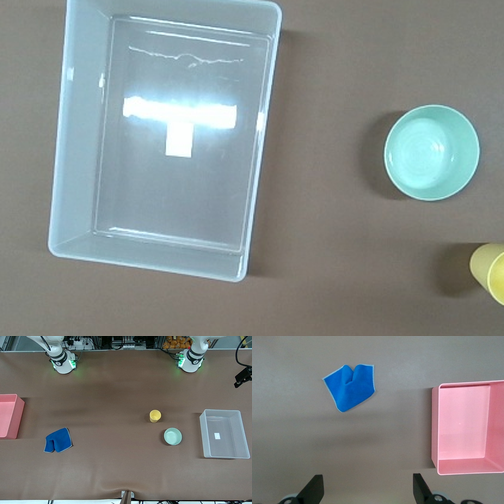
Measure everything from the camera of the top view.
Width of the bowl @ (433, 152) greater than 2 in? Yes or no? yes
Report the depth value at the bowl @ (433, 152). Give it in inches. It's roughly 24.7 in from the lens.
